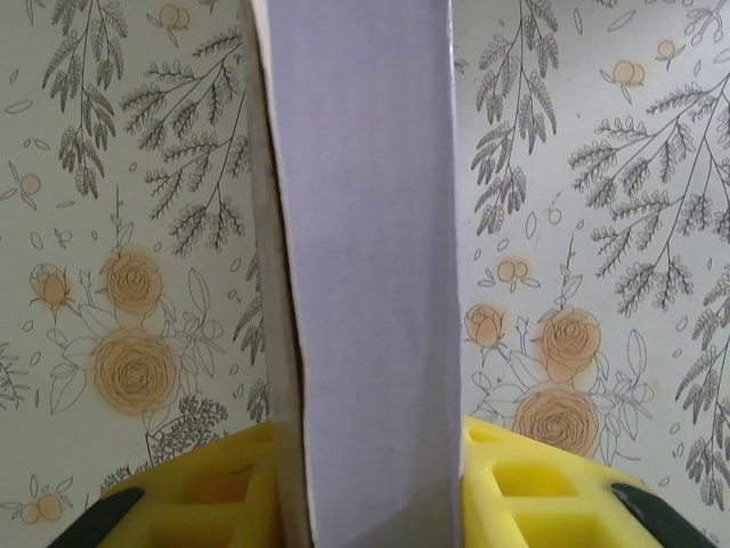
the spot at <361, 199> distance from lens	5.8cm
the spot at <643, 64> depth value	19.2cm
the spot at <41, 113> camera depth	20.0cm
